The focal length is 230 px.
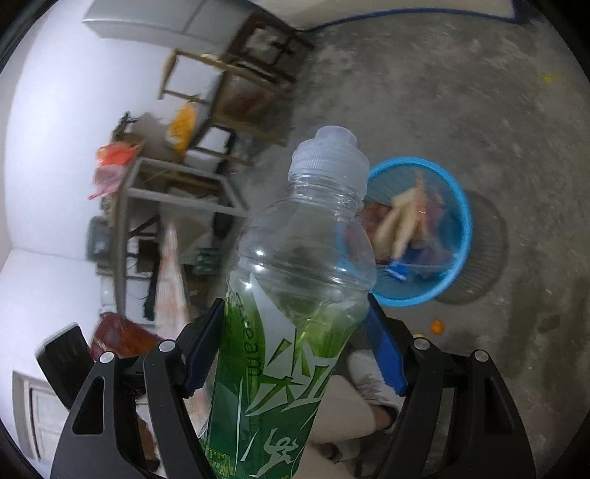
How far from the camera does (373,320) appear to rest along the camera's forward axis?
0.308 ft

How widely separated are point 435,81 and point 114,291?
1859 mm

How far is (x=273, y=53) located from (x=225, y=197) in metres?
1.18

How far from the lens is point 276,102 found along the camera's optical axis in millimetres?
1184

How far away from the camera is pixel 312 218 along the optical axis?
0.09 m

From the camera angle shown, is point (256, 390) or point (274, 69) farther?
point (274, 69)

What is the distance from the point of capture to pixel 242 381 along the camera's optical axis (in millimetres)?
82

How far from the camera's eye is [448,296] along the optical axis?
42.4cm

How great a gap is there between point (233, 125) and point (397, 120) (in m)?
0.67

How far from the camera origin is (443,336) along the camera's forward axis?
1.352 feet

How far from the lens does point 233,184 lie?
150.6 cm

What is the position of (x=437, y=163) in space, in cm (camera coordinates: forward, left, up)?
(47.4, -37.4, 20.8)

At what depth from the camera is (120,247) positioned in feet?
3.20

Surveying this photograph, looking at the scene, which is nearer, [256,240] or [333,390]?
[256,240]

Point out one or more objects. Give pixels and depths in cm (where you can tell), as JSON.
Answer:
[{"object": "blurry blue basket", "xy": [463, 236]}, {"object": "green bottle", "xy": [291, 313], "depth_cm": 8.2}]

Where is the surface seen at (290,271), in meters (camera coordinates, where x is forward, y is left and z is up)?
(0.084, 0.001, -0.010)

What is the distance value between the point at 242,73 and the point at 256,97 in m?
0.33

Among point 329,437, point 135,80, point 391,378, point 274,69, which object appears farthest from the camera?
point 135,80
